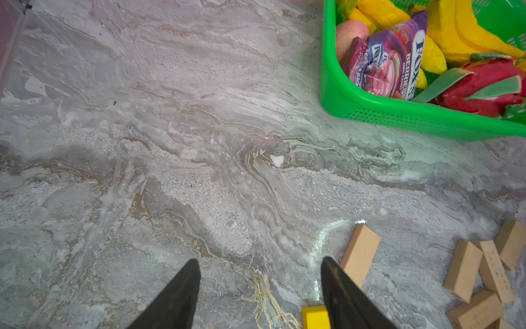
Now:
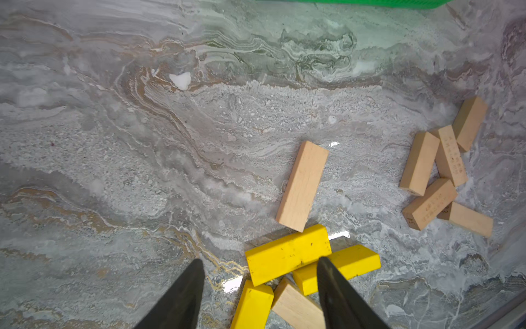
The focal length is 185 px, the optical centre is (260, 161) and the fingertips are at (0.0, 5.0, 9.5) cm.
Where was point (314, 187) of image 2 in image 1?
[366, 266]
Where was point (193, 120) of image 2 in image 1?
[280, 189]
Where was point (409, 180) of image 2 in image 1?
[453, 283]
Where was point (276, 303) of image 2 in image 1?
out of view
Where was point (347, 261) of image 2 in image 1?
out of view
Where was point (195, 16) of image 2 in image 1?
[293, 121]
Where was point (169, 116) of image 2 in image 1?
[265, 183]
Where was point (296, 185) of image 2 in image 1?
[351, 261]
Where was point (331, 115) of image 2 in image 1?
[382, 207]
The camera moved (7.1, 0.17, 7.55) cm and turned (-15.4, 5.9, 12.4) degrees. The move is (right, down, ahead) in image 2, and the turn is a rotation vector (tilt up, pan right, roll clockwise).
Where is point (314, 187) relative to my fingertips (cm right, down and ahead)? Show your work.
In image 1: (366, 266)
Lens distortion: small
Without the rotation = (366, 266) rotated by (15.4, -5.9, -12.4) degrees = (346, 185)
Disparity in x = 346 - 314 = 32 px
Pixels from centre = 346 - 260 = 86 px
Depth = (focal length * move right - pixels from centre * move ahead) / disparity = (185 * 7.1 - 86 * 7.55) / 32 = (1313.5 - 649.3) / 32 = 664.2 / 32 = 20.8 cm
Right of the camera ~ 6.0 cm
Down from the camera ~ 2.7 cm
From the fingertips = (right, down, depth) - fingertips = (6.0, 2.7, 20.8) - (0.0, 5.0, 9.5) = (6.0, -2.3, 11.3) cm
Between the fingers? no
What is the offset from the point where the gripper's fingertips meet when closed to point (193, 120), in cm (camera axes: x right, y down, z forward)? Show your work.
In image 1: (280, 189)
Lens distortion: small
Without the rotation = (280, 189) rotated by (15.4, -5.9, -12.4) degrees = (261, 136)
Disparity in x = 261 - 193 = 68 px
Pixels from centre = 261 - 260 = 1 px
Depth = (focal length * move right - pixels from centre * move ahead) / disparity = (185 * 7.1 - 1 * 7.55) / 68 = (1313.5 - 7.55) / 68 = 1305.95 / 68 = 19.2 cm
Right of the camera ~ -7.0 cm
Down from the camera ~ -4.0 cm
From the fingertips = (right, down, depth) - fingertips = (-7.0, -4.0, 19.2) - (0.0, 5.0, 9.5) = (-7.0, -9.0, 9.7) cm
Between the fingers? no
